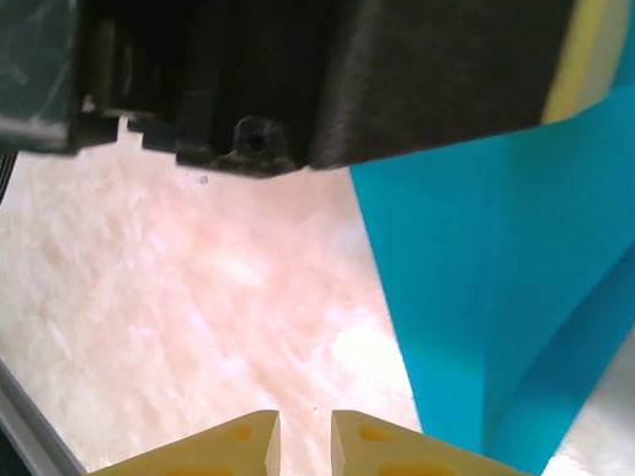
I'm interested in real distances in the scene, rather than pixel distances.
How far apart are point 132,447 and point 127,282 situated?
0.078m

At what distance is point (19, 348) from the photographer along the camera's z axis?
290 mm

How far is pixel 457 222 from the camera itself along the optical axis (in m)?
0.128

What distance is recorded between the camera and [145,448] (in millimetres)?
216

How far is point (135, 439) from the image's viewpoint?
0.220 meters

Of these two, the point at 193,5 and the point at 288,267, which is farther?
the point at 288,267

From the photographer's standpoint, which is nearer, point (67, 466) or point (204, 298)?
point (204, 298)

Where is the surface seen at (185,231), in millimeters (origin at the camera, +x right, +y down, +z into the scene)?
(-53, -2, 193)

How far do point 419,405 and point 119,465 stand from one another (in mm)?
91

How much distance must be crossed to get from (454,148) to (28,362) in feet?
0.915

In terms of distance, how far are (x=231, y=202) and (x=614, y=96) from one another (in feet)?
0.393

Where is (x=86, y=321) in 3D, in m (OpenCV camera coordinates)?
(-0.117, 0.042, 0.240)

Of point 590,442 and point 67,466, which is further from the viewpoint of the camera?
point 67,466

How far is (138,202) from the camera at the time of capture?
0.211 metres

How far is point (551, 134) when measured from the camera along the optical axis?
11.4 centimetres

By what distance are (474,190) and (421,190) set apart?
0.57 inches

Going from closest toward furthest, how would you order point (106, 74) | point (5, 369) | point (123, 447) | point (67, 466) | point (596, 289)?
point (106, 74)
point (596, 289)
point (123, 447)
point (67, 466)
point (5, 369)

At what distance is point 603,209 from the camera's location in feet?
0.356

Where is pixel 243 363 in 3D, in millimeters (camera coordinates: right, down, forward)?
(-28, 46, 177)

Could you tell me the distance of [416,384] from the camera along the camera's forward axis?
0.137 meters

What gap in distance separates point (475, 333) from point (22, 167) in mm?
268

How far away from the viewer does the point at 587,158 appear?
0.360ft

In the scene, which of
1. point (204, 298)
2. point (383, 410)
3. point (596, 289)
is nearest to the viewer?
point (596, 289)
